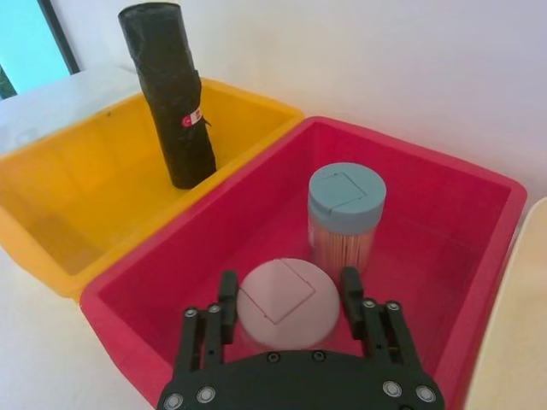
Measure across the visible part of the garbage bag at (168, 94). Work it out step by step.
Physical size ≈ 4.8 cm
Endpoints: (147, 102), (201, 84)
Size in pixels = sqrt((201 - 147)^2 + (102 - 84)^2) = 57 px
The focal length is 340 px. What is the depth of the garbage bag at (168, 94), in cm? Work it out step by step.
Depth = focal length * physical size / size in pixels = 340 * 4.8 / 57 = 28.6 cm
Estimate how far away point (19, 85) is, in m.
1.17
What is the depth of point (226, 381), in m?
0.10
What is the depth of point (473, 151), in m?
0.29
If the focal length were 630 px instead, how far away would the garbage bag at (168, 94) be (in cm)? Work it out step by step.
Depth = focal length * physical size / size in pixels = 630 * 4.8 / 57 = 53.1 cm
